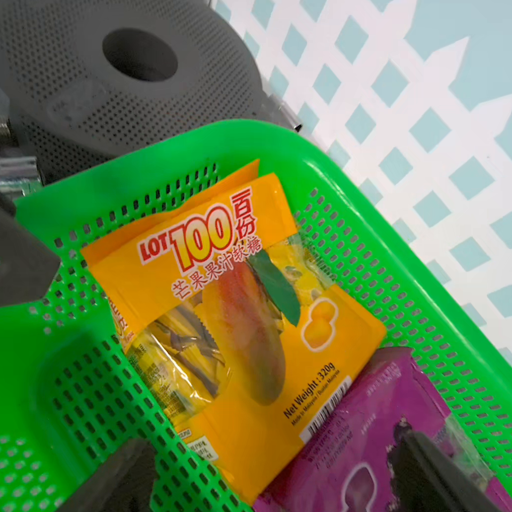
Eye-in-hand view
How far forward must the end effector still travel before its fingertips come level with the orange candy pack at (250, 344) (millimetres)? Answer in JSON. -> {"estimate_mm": 100}
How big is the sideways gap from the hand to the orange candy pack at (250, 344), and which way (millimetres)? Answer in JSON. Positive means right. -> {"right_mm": -16}
